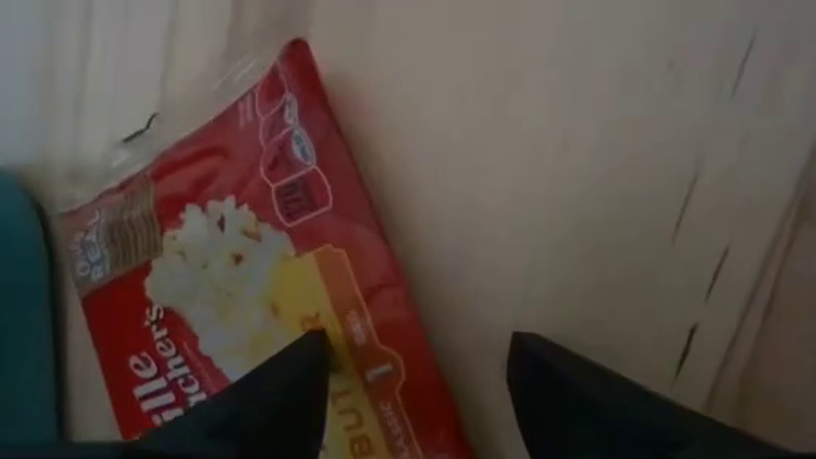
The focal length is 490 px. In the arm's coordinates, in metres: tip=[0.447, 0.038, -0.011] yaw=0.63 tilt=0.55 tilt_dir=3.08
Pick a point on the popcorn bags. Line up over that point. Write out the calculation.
Popcorn bags: at (259, 296)
Where the gripper would land: (426, 354)
Error right in the image ≈ -0.039 m
Error up in the image ≈ 0.013 m
Image right, in the arm's axes = (cos(yaw), sin(yaw)) = (cos(0.63), sin(0.63)) = (0.808, 0.589)
Image up, in the arm's axes = (-sin(yaw), cos(yaw)) = (-0.589, 0.808)
Move = error right × image right + error up × image up = -0.039 × (0.808, 0.589) + 0.013 × (-0.589, 0.808) = (-0.039, -0.012) m
Target = tip + move = (0.447, 0.038) + (-0.039, -0.012) = (0.408, 0.026) m
Length of the move = √((-0.039)² + (-0.012)²) = 0.041 m
Lined up to begin with (within 0.02 m)? 0.041 ≥ 0.02, so no
